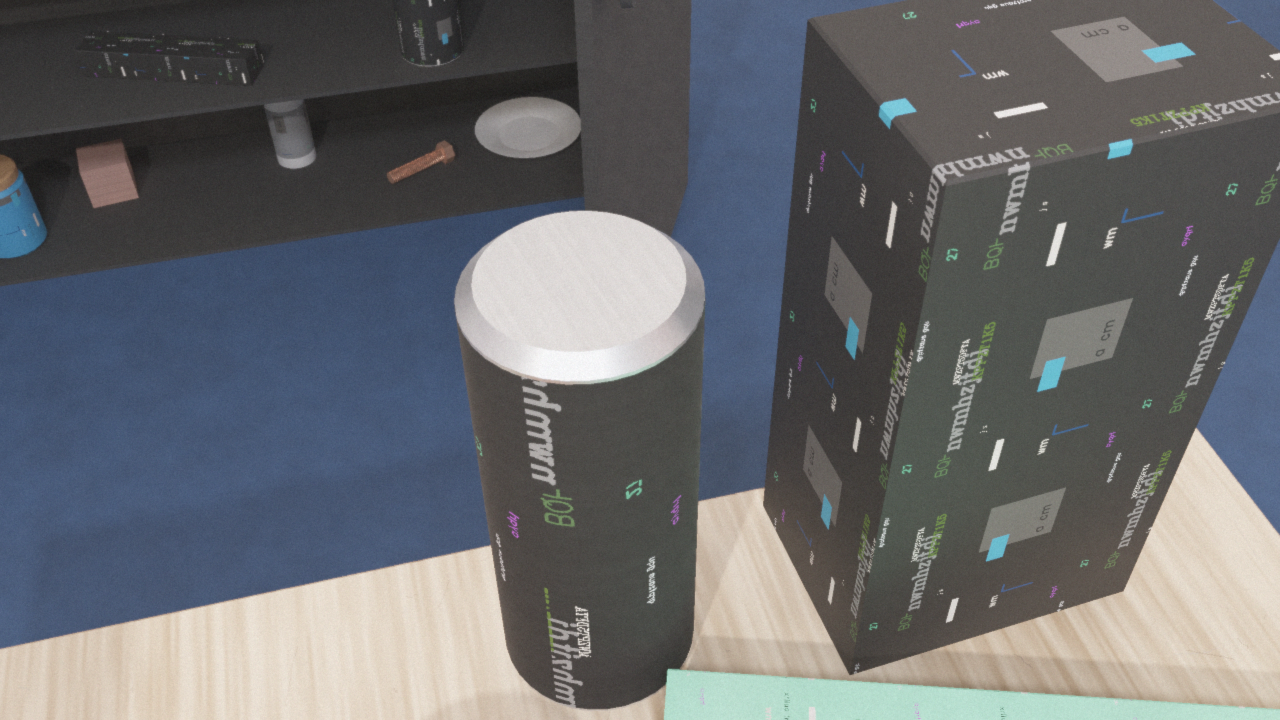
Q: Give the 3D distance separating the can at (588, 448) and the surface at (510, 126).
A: 1.503 metres
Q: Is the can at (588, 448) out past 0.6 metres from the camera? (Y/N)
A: N
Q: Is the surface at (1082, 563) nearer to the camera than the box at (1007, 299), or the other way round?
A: The box at (1007, 299)
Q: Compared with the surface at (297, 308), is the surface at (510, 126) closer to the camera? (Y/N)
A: N
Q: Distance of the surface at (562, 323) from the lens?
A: 0.256 metres
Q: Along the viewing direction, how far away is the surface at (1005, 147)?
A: 0.239 metres
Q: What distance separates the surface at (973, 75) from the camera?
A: 0.256 metres
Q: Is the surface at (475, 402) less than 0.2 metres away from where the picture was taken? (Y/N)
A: N
